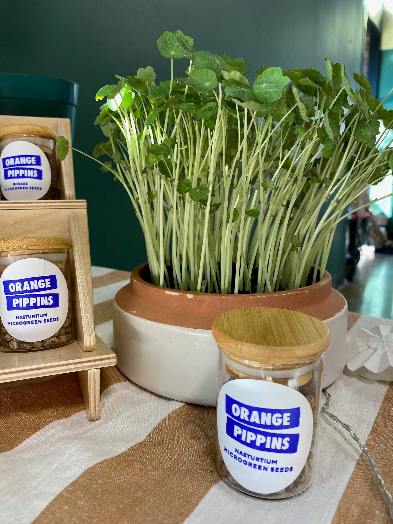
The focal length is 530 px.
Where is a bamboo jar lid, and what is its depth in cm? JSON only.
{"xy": [270, 336], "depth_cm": 26.9}
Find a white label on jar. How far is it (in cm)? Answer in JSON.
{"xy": [263, 433], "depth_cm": 26.1}
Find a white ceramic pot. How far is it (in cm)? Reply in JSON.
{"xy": [196, 346], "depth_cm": 35.0}
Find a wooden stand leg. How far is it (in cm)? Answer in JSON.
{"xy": [90, 392], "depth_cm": 34.4}
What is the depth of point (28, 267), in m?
0.34
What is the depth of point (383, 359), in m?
0.41
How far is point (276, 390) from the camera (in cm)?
26.0
